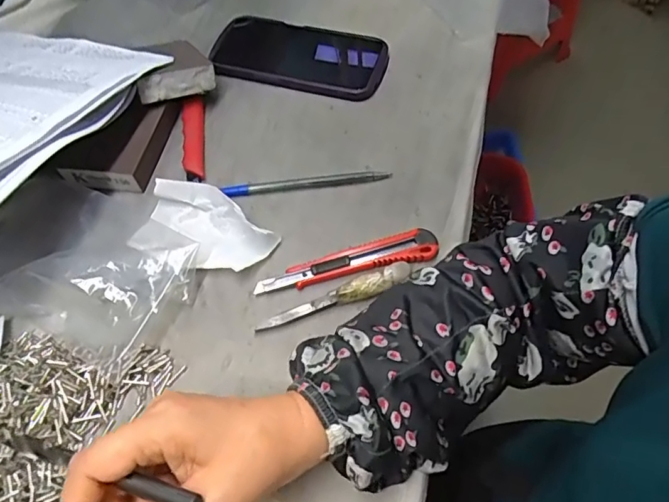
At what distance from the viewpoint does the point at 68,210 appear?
423 mm

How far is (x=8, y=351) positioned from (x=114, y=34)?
1.140 feet

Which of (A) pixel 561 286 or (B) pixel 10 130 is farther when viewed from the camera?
(B) pixel 10 130

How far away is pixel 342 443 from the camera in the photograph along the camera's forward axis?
0.876 feet

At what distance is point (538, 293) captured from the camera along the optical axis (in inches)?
11.49

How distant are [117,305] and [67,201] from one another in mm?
127

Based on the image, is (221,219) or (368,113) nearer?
(221,219)

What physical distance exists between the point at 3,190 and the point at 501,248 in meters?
0.32

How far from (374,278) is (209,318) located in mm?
123

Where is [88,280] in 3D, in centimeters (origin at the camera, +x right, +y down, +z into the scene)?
(-17.1, 2.0, 35.1)

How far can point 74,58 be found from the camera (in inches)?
17.49

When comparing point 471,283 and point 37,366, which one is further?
point 37,366

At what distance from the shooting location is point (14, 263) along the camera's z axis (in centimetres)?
40.5

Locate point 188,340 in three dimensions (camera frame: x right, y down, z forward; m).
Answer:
(-0.104, 0.064, 0.358)

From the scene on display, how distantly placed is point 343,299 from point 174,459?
0.16 m

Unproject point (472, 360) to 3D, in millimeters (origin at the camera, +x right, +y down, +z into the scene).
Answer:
(79, 63, 290)

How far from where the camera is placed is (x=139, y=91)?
42.4 cm

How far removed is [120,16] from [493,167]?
829 mm

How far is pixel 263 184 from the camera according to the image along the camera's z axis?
417 mm

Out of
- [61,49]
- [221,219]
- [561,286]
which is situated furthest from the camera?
[61,49]

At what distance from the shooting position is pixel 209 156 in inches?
17.51

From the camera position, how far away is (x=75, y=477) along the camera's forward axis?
217mm

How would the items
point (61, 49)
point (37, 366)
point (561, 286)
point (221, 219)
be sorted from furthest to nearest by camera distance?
point (61, 49) → point (221, 219) → point (37, 366) → point (561, 286)
